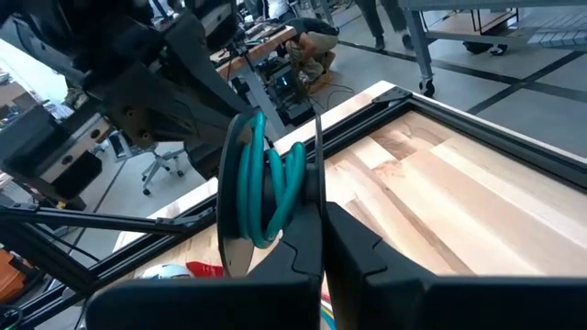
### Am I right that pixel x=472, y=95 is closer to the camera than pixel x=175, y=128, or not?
No.

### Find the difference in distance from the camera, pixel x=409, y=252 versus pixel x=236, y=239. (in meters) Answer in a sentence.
The gap is 0.236 m.

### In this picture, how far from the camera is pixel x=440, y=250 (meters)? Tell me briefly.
Approximately 0.329 m.

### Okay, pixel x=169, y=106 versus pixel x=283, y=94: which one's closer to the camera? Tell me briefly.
Going with pixel x=169, y=106.

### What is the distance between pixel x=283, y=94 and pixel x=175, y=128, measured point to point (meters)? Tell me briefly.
approx 2.604 m

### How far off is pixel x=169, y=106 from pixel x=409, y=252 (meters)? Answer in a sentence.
The distance is about 0.304 m.

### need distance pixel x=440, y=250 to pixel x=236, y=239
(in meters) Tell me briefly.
Roughly 0.296 m.

